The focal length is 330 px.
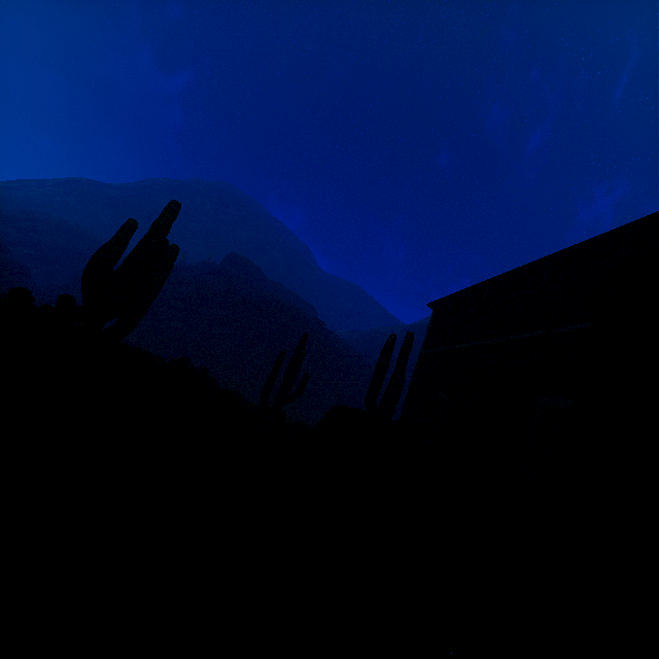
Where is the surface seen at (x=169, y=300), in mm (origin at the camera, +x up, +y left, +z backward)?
(3064, 16719, -34406)

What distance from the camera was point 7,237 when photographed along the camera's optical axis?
1725 inches

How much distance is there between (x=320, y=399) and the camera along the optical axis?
3100cm

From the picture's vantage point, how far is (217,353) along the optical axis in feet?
97.2

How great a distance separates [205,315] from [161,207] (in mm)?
60889

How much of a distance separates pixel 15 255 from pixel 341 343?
44.0 metres

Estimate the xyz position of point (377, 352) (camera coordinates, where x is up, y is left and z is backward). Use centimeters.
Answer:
(-356, -737, -5069)

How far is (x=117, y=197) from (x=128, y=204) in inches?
110

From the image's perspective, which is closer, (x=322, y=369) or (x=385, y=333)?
(x=322, y=369)

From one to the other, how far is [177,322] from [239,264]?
1747 cm

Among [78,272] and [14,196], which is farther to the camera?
[14,196]

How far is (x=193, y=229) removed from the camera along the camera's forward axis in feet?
252

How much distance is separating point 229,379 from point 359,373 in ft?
54.6

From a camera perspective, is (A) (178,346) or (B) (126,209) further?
(B) (126,209)

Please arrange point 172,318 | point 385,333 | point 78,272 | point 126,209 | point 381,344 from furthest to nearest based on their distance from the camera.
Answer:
point 126,209
point 385,333
point 381,344
point 78,272
point 172,318

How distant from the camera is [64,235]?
49031 millimetres

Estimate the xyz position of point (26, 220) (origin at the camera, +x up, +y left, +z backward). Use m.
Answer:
(15.53, 43.34, -47.09)

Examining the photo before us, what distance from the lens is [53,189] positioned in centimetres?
6738

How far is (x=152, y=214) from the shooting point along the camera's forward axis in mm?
76312

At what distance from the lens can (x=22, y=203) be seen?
61.0m

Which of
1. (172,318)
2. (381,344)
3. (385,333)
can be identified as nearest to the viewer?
(172,318)

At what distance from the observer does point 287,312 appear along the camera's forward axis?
123ft

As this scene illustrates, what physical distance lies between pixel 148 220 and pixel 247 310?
55519 mm
